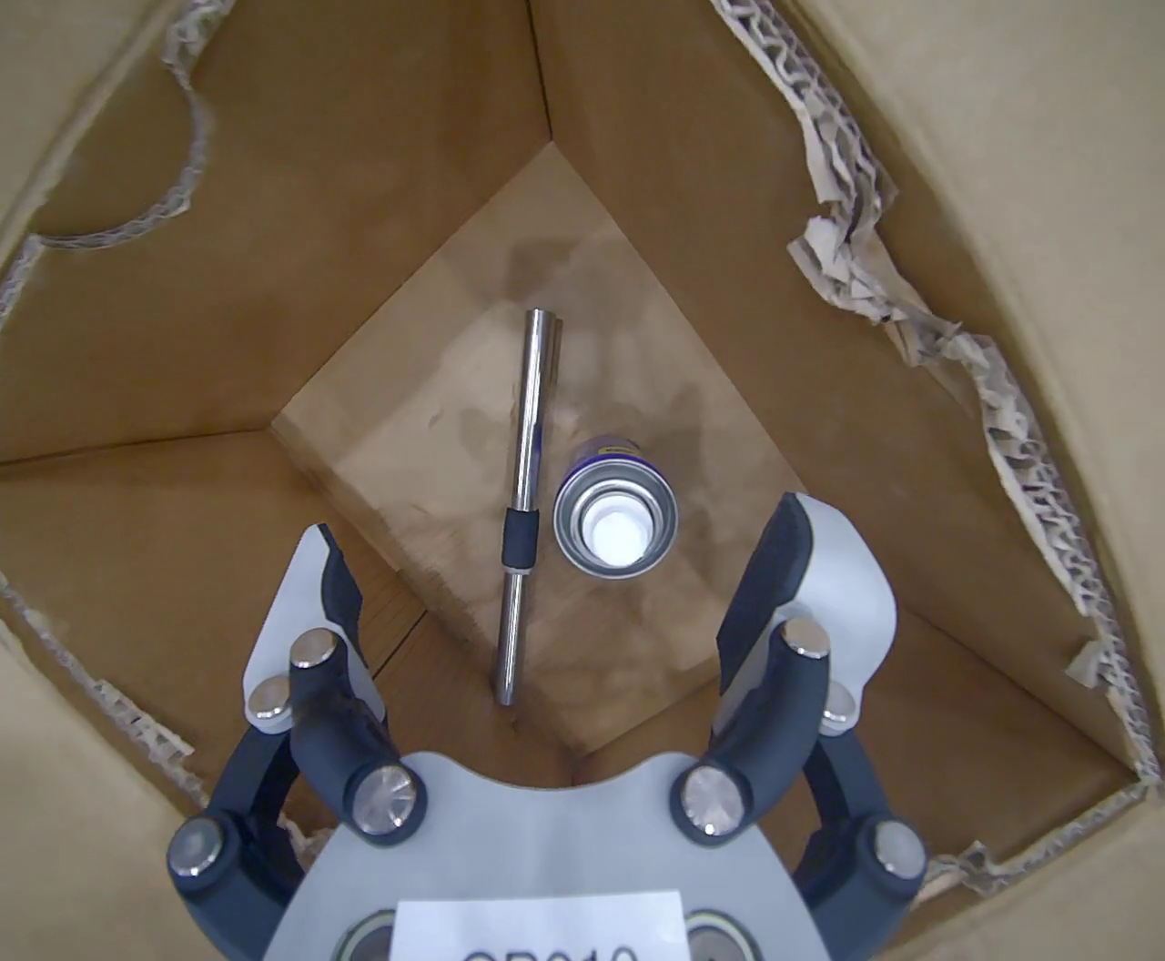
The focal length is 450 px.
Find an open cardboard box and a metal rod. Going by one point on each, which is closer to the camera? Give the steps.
Open cardboard box: at (165, 383), depth ≈ 16.1 cm
Metal rod: at (526, 454), depth ≈ 23.5 cm
Comparison: 16.1 < 23.5
Closer to the camera: open cardboard box
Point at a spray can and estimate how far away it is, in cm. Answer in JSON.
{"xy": [618, 522], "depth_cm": 14.2}
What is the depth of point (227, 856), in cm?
6.0
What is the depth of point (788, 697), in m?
0.070
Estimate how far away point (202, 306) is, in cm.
14.4
